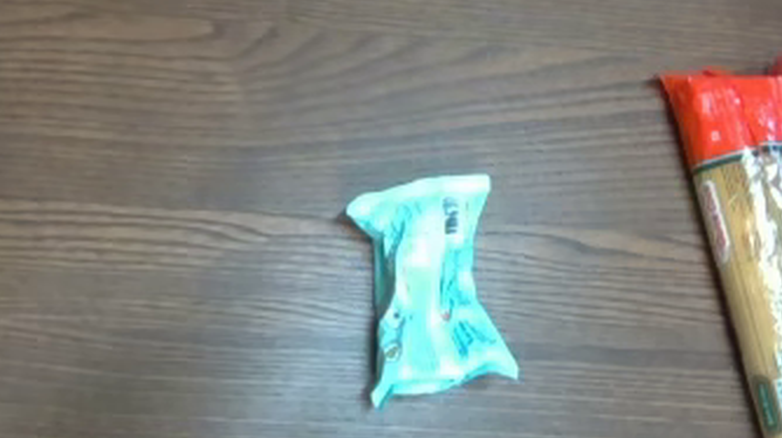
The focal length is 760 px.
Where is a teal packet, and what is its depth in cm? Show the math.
Pixel: (443, 347)
Opposite edges: (415, 180), (445, 389)
Span in pixels = sqrt((445 - 415)^2 + (389 - 180)^2) = 211 px
True span: about 12.1 cm
Depth = focal length * true span / span in pixels = 760 * 12.1 / 211 = 43.6 cm
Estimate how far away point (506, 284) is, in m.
0.46
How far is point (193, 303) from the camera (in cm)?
43.8
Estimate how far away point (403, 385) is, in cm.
42.5
